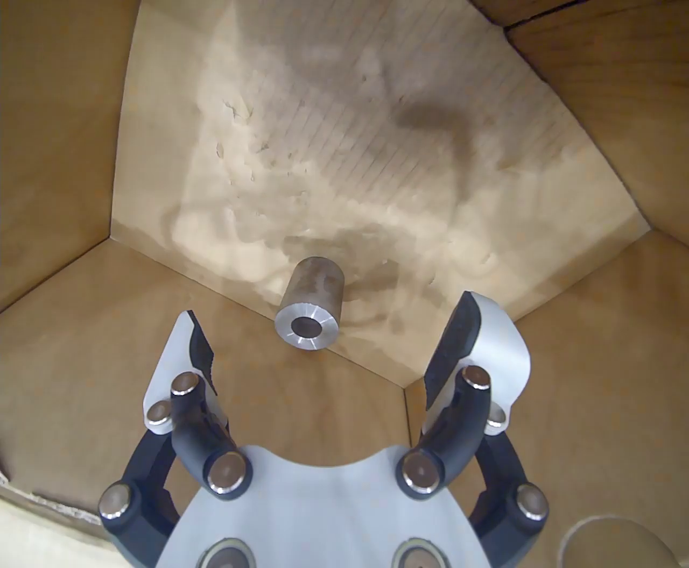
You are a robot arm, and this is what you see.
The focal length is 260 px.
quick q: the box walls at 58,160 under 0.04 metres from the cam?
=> no
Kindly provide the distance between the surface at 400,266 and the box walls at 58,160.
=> 19.4 centimetres
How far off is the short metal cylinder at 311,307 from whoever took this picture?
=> 14.4 centimetres
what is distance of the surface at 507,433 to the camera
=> 16.4 centimetres
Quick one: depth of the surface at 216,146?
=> 14.2 centimetres
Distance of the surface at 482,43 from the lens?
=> 10.1 centimetres
